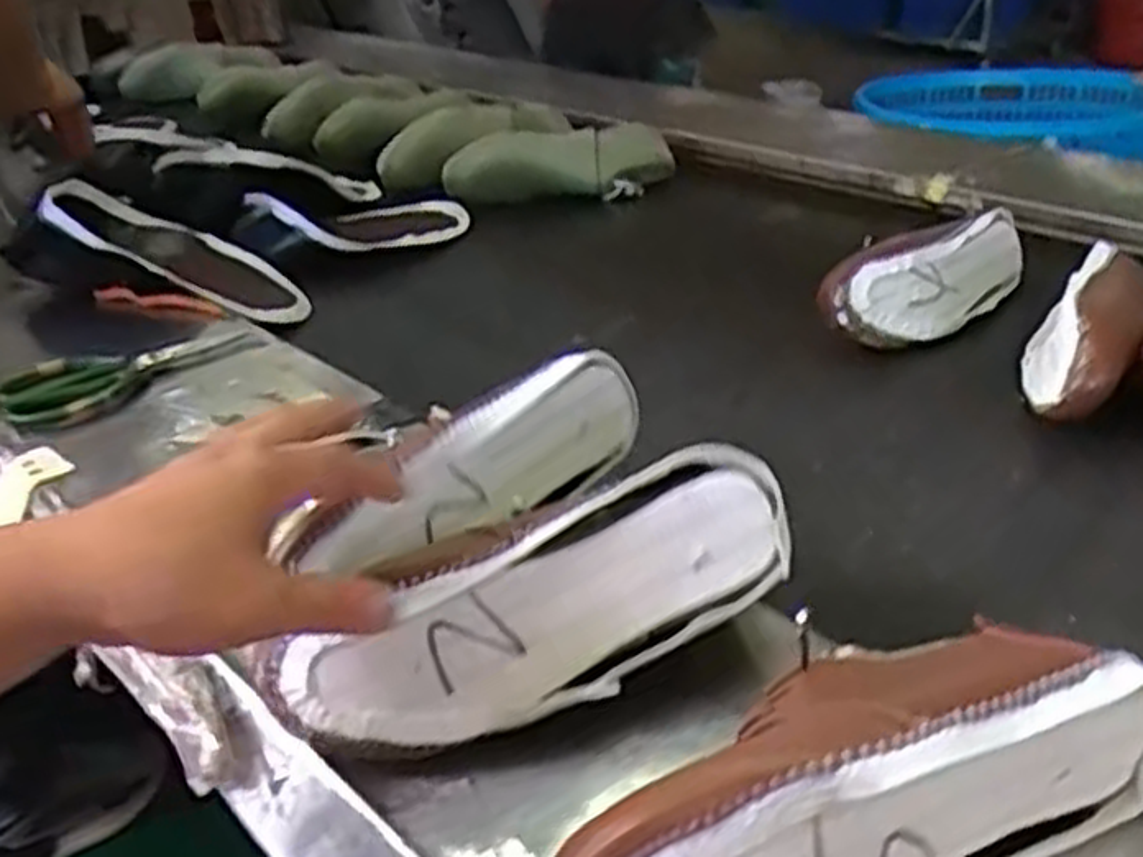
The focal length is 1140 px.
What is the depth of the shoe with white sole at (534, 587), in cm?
54.3
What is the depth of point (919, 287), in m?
0.932
